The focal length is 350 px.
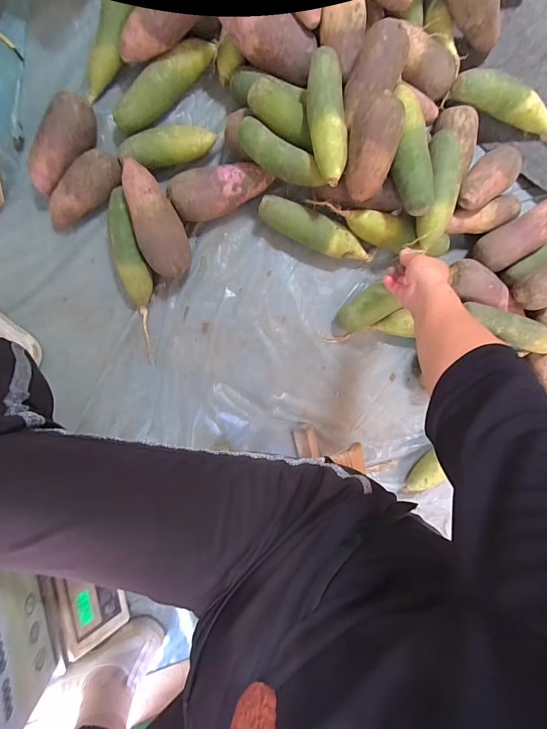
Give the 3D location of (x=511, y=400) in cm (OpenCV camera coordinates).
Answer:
(16.8, 2.5, 24.8)

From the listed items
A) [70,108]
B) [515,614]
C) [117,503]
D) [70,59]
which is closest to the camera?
[515,614]

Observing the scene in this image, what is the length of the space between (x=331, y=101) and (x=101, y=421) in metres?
0.634

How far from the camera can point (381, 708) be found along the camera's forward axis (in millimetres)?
161

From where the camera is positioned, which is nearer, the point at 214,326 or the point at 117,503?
the point at 117,503

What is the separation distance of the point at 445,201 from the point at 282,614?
1.937ft

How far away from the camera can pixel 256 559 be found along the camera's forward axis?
32.3 centimetres

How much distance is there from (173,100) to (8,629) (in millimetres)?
822

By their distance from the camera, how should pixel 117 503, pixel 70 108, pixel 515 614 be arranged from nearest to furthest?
pixel 515 614 → pixel 117 503 → pixel 70 108

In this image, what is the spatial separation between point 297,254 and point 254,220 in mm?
98

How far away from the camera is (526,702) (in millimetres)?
123

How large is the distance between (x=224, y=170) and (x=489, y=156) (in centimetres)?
45.0

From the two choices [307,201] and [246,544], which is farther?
[307,201]

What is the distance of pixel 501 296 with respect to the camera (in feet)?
2.030

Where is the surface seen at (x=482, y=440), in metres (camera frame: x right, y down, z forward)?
(0.134, 0.048, 0.225)

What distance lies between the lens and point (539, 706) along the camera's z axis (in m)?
0.120

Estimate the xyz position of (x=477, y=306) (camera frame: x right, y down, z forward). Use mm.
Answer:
(344, -98, 595)

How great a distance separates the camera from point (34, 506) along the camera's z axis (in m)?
0.276

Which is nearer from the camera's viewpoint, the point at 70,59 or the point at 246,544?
the point at 246,544

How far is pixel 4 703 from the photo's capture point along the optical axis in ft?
1.452

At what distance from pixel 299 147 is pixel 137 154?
257 millimetres

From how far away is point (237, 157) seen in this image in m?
0.627

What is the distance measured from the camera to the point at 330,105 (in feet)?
1.672
